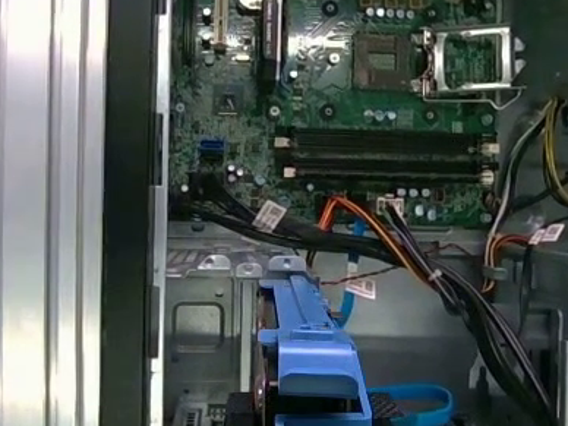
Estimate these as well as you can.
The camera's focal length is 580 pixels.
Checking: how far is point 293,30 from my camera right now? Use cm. 41
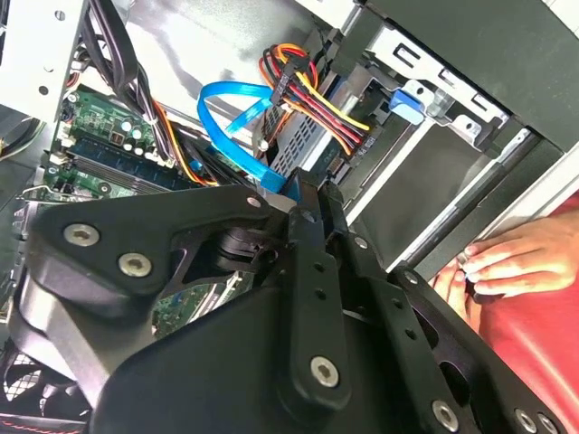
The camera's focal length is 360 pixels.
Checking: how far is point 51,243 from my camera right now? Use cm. 7
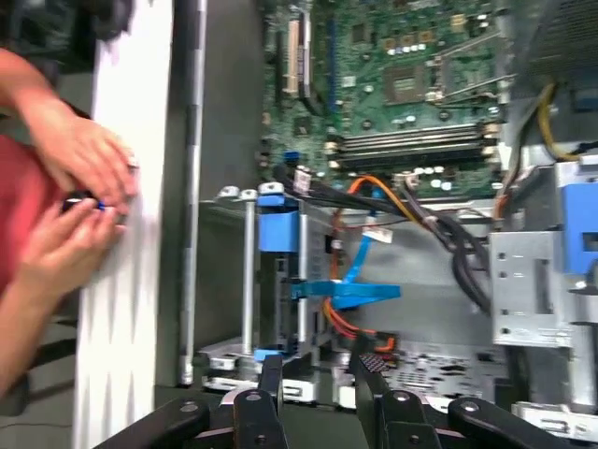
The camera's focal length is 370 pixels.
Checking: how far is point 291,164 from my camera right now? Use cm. 41
